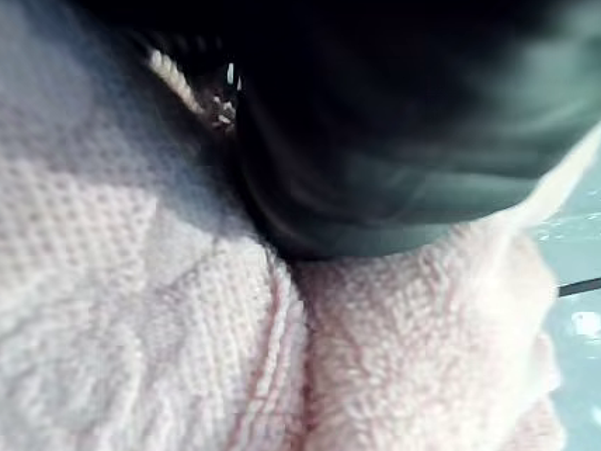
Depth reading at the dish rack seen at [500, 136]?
The camera can't see the dish rack from here.
Where along the depth axis is point [91, 129], counting from the camera?
It's 6.2 cm away.
Estimate depth: the textured pink cloth seen at [51, 360].
It's 5.5 cm away.
What distance separates point [299, 319] from the camera?
Around 7.0 cm.
